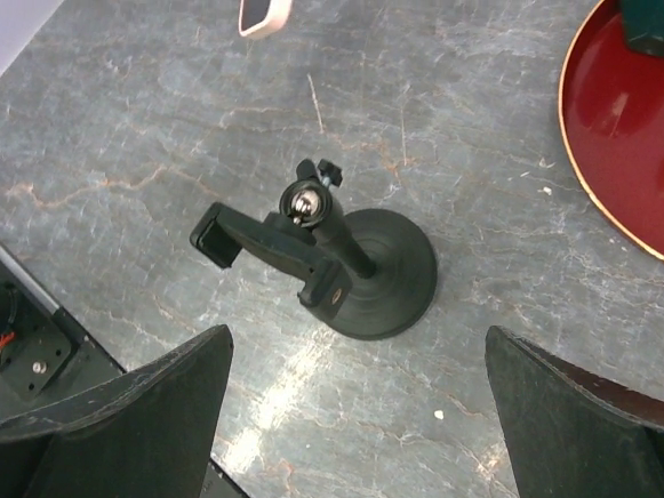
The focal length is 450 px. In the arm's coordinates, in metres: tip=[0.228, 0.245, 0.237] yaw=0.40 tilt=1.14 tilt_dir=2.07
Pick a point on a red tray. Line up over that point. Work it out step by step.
Red tray: at (646, 121)
Where the gripper would land: (418, 370)
Offset right in the picture: about 0.194 m
Offset up in the picture: about 0.195 m
Picture right, in the arm's axes = (cos(yaw), sin(yaw)) = (cos(0.40), sin(0.40)) = (0.921, 0.389)
Picture up, in the arm's axes = (-sin(yaw), cos(yaw)) = (-0.389, 0.921)
Move = offset right * picture right + offset up * picture up = 0.194 * (0.921, 0.389) + 0.195 * (-0.389, 0.921) = (0.103, 0.255) m
New position = tip + move = (0.228, 0.245) + (0.103, 0.255) = (0.331, 0.500) m
Distance to move = sqrt(0.103^2 + 0.255^2) = 0.275 m
Already lined up (within 0.02 m)? 0.275 >= 0.02, so no
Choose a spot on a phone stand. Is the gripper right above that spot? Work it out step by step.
Phone stand: at (364, 262)
Where the gripper would land: (418, 370)
Offset right in the picture: about -0.032 m
Offset up in the picture: about 0.075 m
Picture right, in the arm's axes = (cos(yaw), sin(yaw)) = (cos(0.40), sin(0.40)) = (0.921, 0.389)
Picture up, in the arm's axes = (-sin(yaw), cos(yaw)) = (-0.389, 0.921)
Move = offset right * picture right + offset up * picture up = -0.032 * (0.921, 0.389) + 0.075 * (-0.389, 0.921) = (-0.059, 0.057) m
New position = tip + move = (0.228, 0.245) + (-0.059, 0.057) = (0.169, 0.302) m
Distance to move = sqrt((-0.059)^2 + 0.057^2) = 0.082 m
Lined up (within 0.02 m)? 0.082 >= 0.02, so no
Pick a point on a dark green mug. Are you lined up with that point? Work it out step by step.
Dark green mug: at (661, 26)
Where the gripper would land: (418, 370)
Offset right in the picture: about 0.198 m
Offset up in the picture: about 0.247 m
Picture right, in the arm's axes = (cos(yaw), sin(yaw)) = (cos(0.40), sin(0.40)) = (0.921, 0.389)
Picture up, in the arm's axes = (-sin(yaw), cos(yaw)) = (-0.389, 0.921)
Move = offset right * picture right + offset up * picture up = 0.198 * (0.921, 0.389) + 0.247 * (-0.389, 0.921) = (0.086, 0.305) m
New position = tip + move = (0.228, 0.245) + (0.086, 0.305) = (0.314, 0.550) m
Distance to move = sqrt(0.086^2 + 0.305^2) = 0.317 m
Lined up (within 0.02 m)? 0.317 >= 0.02, so no
